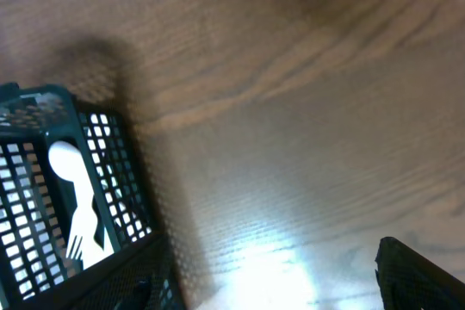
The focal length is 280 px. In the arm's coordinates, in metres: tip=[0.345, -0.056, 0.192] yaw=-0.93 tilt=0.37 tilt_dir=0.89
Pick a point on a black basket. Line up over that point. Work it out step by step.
Black basket: at (43, 116)
Going straight down, the gripper lands at: (290, 173)
Error right in the picture: about -0.242 m
Error up in the picture: about 0.058 m
Picture right, in the arm's axes = (cos(yaw), sin(yaw)) = (cos(-0.93), sin(-0.93)) = (0.598, -0.802)
Picture up, in the arm's axes = (-sin(yaw), cos(yaw)) = (0.802, 0.598)
Move = error right * picture right + error up * picture up = -0.242 * (0.598, -0.802) + 0.058 * (0.802, 0.598) = (-0.098, 0.229) m
Target = tip + move = (0.345, -0.056) + (-0.098, 0.229) = (0.247, 0.173) m
Length of the move = sqrt((-0.098)^2 + 0.229^2) = 0.249 m
Lined up before moving (within 0.02 m)? 0.249 >= 0.02, so no
